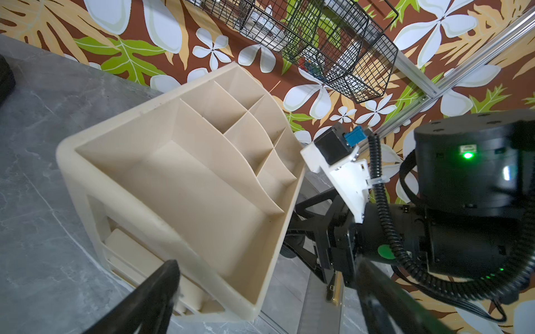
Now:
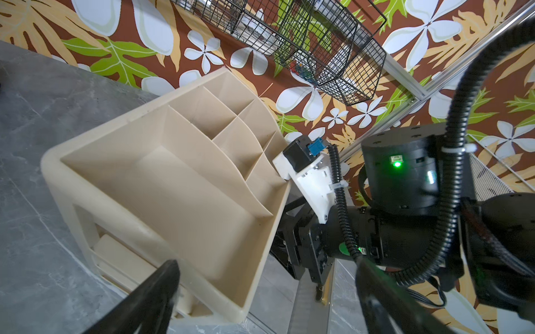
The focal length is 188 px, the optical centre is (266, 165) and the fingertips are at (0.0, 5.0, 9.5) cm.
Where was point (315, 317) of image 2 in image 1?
[326, 317]
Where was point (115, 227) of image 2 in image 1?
[129, 220]
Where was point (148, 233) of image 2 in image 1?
[162, 227]
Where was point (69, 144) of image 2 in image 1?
[83, 134]
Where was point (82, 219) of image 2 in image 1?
[95, 211]
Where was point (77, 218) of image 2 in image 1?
[90, 210]
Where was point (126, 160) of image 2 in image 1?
[137, 153]
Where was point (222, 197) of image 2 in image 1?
[232, 193]
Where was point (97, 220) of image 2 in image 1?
[110, 213]
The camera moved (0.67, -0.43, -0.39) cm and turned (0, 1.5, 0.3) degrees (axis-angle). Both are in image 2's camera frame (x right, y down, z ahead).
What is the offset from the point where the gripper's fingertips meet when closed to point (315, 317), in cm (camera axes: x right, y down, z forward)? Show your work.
In image 1: (326, 317)
Lens distortion: small
Corrected for the turn = (326, 317) rotated by (0, -1.5, -0.3) degrees = (321, 315)
Shift in x = 321 − 315 = 6 px, too small to triangulate
Depth ≈ 22.3 cm
Right of the camera ≈ 5.9 cm
Down from the camera ≈ 17.0 cm
From the fingertips = (right, down, depth) − fingertips = (5.9, 17.0, 22.3) − (0.0, 5.0, 9.5) = (5.9, 12.0, 12.8) cm
Between the fingers? no
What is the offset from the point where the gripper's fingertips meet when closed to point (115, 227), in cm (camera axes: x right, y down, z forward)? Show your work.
In image 1: (129, 220)
Lens distortion: small
Corrected for the turn = (129, 220) rotated by (0, -1.5, -0.3) degrees = (122, 222)
Shift in x = 122 − 115 = 7 px, too small to triangulate
Depth ≈ 10.8 cm
Right of the camera ≈ -8.7 cm
Down from the camera ≈ 3.4 cm
From the fingertips = (right, down, depth) − fingertips = (-8.7, 3.4, 10.8) − (0.0, 5.0, 9.5) = (-8.7, -1.6, 1.3) cm
Between the fingers? no
